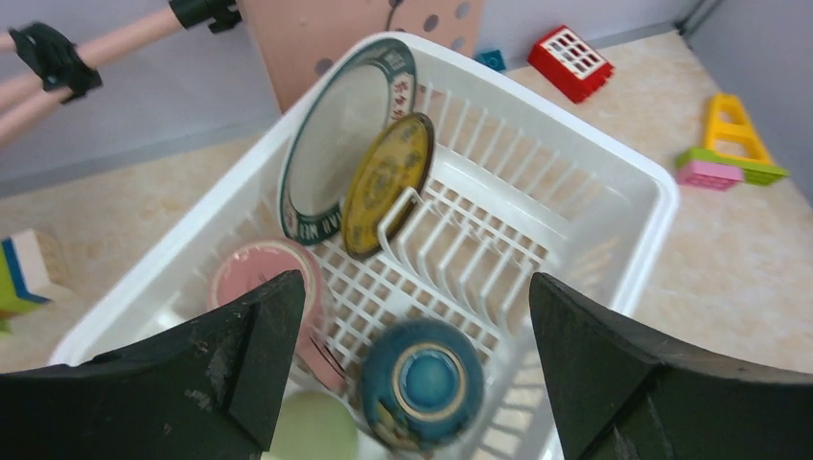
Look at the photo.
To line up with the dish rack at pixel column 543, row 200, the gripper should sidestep right.
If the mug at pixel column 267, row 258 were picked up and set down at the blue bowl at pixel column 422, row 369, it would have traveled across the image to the right.
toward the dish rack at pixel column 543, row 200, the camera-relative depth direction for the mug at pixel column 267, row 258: farther
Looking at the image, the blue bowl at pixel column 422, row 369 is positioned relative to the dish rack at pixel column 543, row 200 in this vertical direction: down.
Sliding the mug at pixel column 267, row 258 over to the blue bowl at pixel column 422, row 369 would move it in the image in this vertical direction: down.
